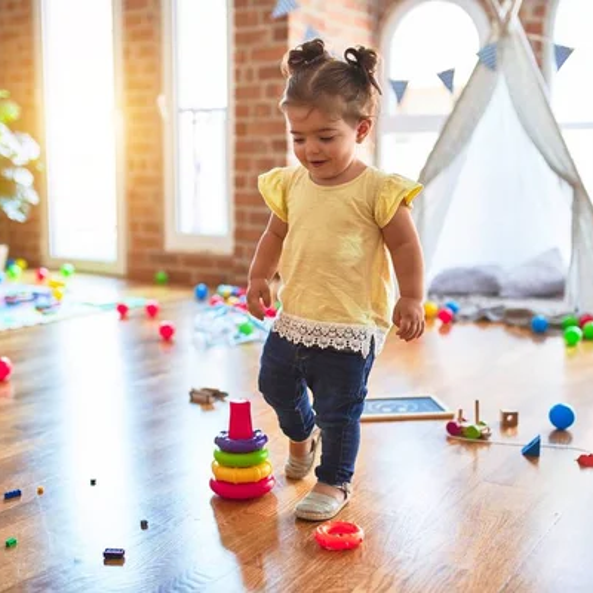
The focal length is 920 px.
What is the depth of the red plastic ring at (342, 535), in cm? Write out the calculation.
Opposite edges: (314, 535), (364, 535)
Actual size: about 9.1 cm
Size in the image = 364 - 314 = 50 px
Depth = focal length * actual size / size in the image = 920 * 9.1 / 50 = 167.4 cm
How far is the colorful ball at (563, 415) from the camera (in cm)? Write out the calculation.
Opposite edges: (561, 403), (561, 431)
Actual size: about 7.3 cm
Size in the image = 431 - 403 = 28 px
Depth = focal length * actual size / size in the image = 920 * 7.3 / 28 = 239.9 cm
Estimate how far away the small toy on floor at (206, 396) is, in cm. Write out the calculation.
Opposite edges: (189, 397), (229, 394)
Actual size: about 11.7 cm
Size in the image = sqrt((229 - 189)^2 + (397 - 394)^2) = 40 px
Depth = focal length * actual size / size in the image = 920 * 11.7 / 40 = 269.1 cm
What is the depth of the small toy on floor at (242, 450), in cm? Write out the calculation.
Opposite edges: (242, 400), (242, 500)
Actual size: about 21.1 cm
Size in the image = 500 - 400 = 100 px
Depth = focal length * actual size / size in the image = 920 * 21.1 / 100 = 194.1 cm
